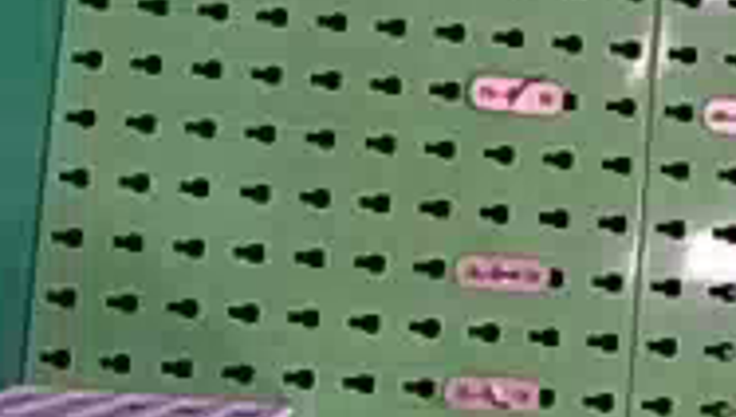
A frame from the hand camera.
Operator: distance camera the spot at pixel (x=364, y=37)
Robot: 73.3 centimeters
Operator: How far is it from the spot at pixel (x=686, y=72) over to the spot at pixel (x=364, y=37)?
Robot: 27.7 centimeters
Operator: Distance from the spot at pixel (x=194, y=57) to the spot at pixel (x=383, y=340)?
Robot: 28.6 centimeters
Operator: What's the length of the vector from the spot at pixel (x=497, y=387) to the spot at pixel (x=615, y=214)?
Robot: 17.6 centimeters
Operator: How far is the spot at pixel (x=450, y=182) from me, looking through this camera?
Robot: 71.5 centimeters
Operator: How far does the spot at pixel (x=497, y=387) lie from the point of view of this shot?
Robot: 69.7 centimeters
Operator: Taking 200 centimeters as the threshold, is the spot at pixel (x=383, y=340) beyond it from the camera? True or false?
Robot: false
Operator: What's the distance from my viewpoint to the spot at pixel (x=615, y=214)?
Robot: 69.7 centimeters
